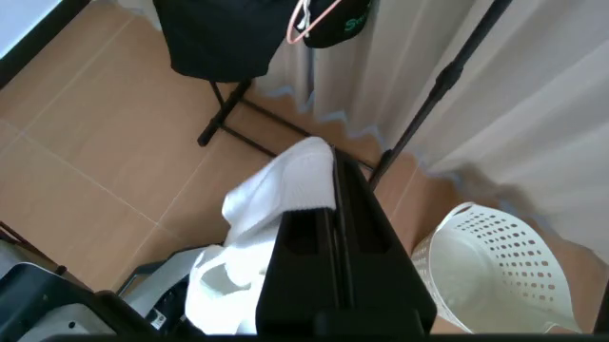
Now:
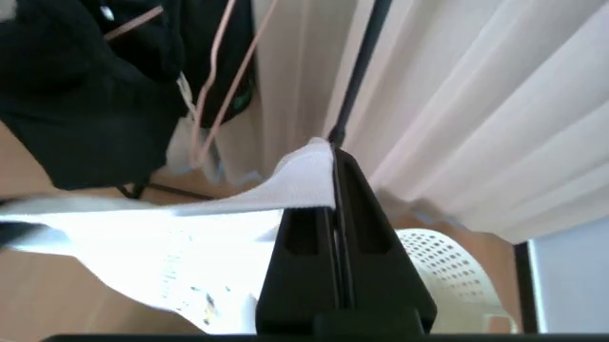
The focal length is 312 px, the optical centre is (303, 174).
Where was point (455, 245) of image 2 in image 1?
[538, 241]
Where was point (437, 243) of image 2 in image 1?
[516, 234]
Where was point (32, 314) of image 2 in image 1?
[134, 182]
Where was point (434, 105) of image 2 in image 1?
[579, 71]
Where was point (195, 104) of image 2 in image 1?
[310, 14]
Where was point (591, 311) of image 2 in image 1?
out of view
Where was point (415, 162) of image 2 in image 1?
[524, 140]
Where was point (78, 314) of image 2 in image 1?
[166, 193]
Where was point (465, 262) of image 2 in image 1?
[544, 263]
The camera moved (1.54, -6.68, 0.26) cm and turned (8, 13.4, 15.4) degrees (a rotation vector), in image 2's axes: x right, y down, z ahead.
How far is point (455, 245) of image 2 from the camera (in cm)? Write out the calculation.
In image 1: (538, 241)
Lens distortion: small
Without the rotation = (538, 241) rotated by (-8, -13.4, -15.4) degrees = (457, 226)
Disparity in y = 226 - 245 = -19 px
Pixels from centre = 226 - 174 = 52 px
Depth = (focal length * move down - pixels from centre * move ahead) / disparity = (312 * (-6.68) - 52 * 0.26) / (-19) = (-2084.16 - 13.52) / (-19) = -2097.68 / (-19) = 110.4 cm
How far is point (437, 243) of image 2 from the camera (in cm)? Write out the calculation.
In image 1: (516, 234)
Lens distortion: small
Without the rotation = (516, 234) rotated by (-8, -13.4, -15.4) degrees = (439, 225)
Disparity in y = 225 - 243 = -18 px
Pixels from centre = 225 - 174 = 51 px
Depth = (focal length * move down - pixels from centre * move ahead) / disparity = (312 * (-6.68) - 51 * 0.26) / (-18) = (-2084.16 - 13.26) / (-18) = -2097.42 / (-18) = 116.5 cm
